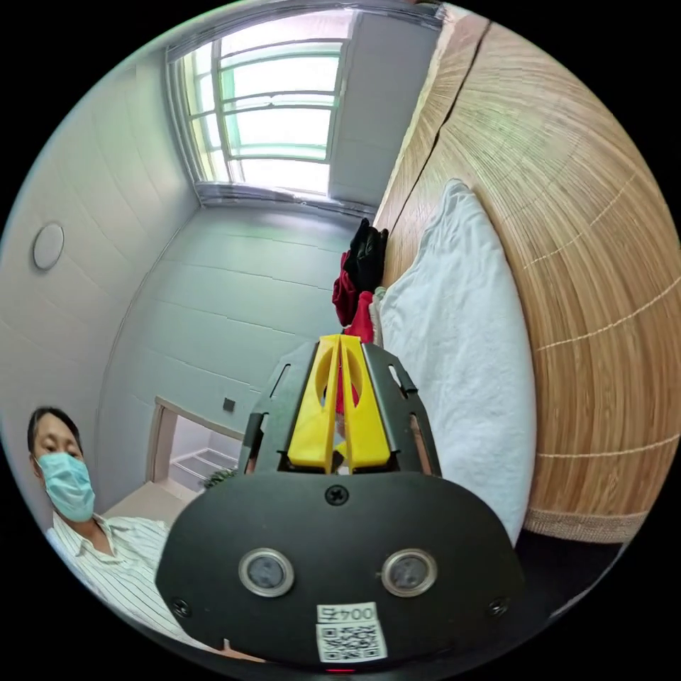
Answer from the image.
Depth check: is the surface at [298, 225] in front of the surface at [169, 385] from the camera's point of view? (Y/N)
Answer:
N
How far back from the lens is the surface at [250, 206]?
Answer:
258 centimetres
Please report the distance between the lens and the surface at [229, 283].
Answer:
227 centimetres
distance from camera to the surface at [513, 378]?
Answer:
13 centimetres
